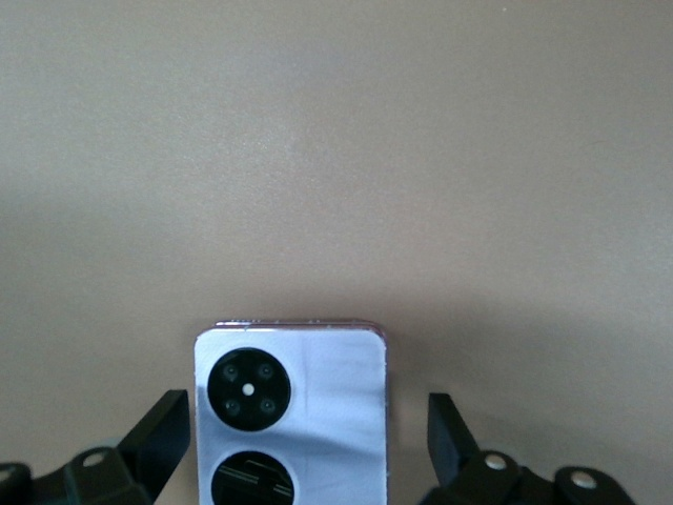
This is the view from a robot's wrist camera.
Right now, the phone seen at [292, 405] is 1.1 cm from the gripper tips.
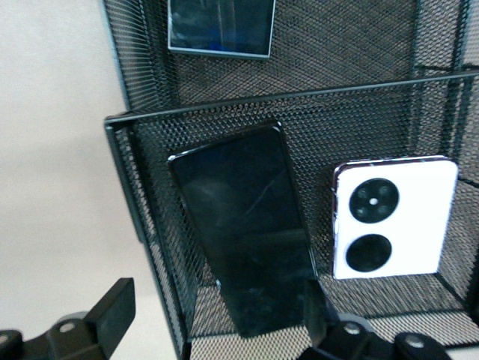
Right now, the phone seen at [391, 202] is 11.8 cm from the gripper tips.
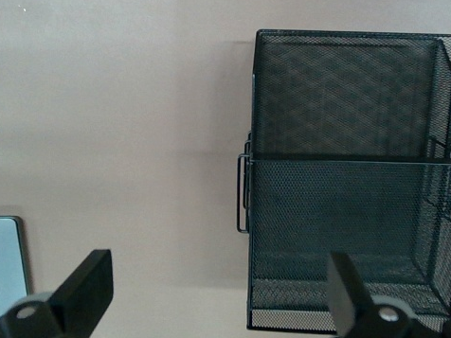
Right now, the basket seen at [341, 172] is 39.1 cm from the gripper tips.
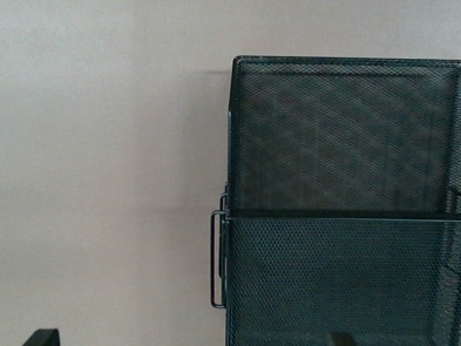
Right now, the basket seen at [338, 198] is 38.3 cm from the gripper tips.
